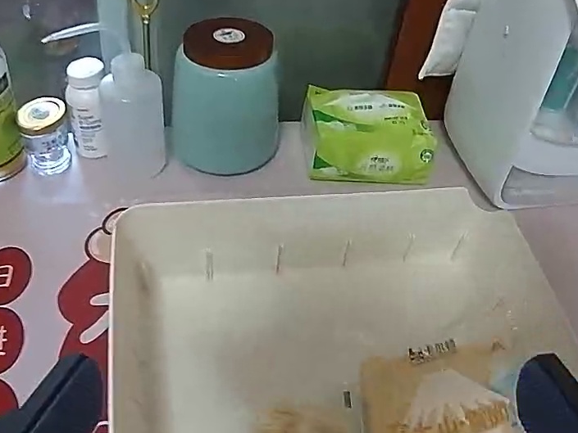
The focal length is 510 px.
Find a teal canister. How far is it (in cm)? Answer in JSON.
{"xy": [227, 66], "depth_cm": 42.6}
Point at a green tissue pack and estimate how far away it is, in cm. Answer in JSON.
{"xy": [364, 137], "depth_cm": 48.6}
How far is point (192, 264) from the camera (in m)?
0.401
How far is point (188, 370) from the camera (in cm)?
35.8
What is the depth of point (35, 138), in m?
0.444
